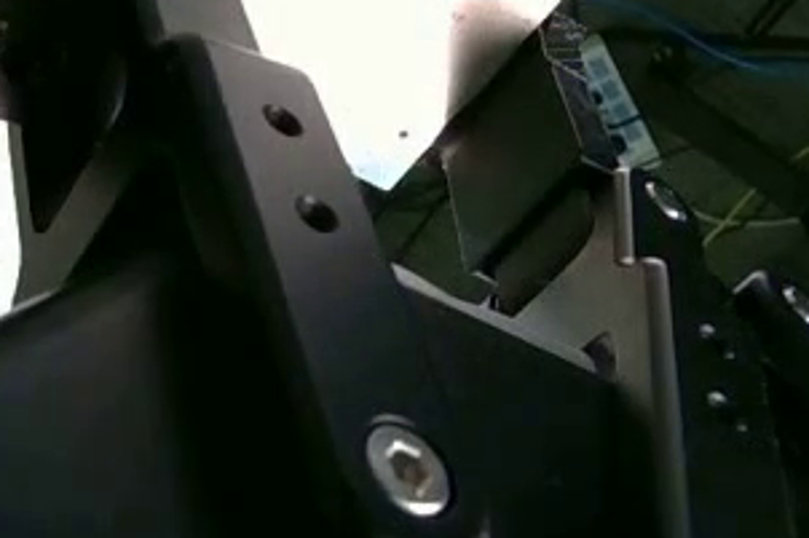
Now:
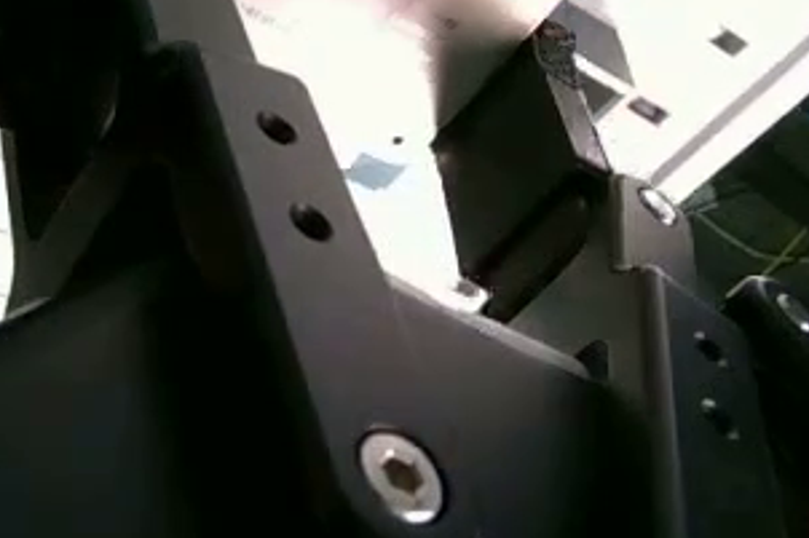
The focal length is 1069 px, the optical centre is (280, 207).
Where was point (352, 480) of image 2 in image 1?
on the gripper
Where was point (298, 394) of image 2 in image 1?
on the gripper
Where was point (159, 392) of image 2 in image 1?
on the gripper
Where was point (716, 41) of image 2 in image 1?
out of view
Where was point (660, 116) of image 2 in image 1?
out of view
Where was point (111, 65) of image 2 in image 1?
on the gripper
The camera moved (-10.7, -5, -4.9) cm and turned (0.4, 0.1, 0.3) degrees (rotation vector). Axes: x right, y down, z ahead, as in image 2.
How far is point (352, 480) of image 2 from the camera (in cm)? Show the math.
In image 1: it moves with the camera, so can't triangulate
Depth ≈ 6.6 cm
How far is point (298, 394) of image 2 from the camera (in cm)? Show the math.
In image 1: it moves with the camera, so can't triangulate
Depth ≈ 7.0 cm
